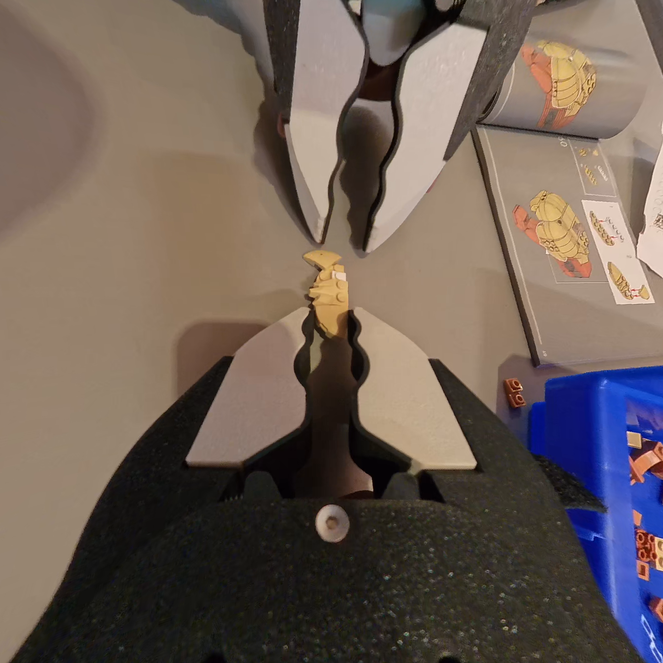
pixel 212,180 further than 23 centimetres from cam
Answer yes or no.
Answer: No.
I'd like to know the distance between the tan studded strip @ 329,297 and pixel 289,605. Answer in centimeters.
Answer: ~11.7 centimetres.
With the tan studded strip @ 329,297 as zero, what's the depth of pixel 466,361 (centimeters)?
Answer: ~2.5 centimetres.
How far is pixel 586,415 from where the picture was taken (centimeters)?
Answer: ~12.0 centimetres.
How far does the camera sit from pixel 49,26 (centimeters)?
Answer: ~16.1 centimetres.
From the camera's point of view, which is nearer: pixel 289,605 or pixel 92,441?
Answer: Pixel 289,605.
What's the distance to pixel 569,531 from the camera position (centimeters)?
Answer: ~5.3 centimetres.
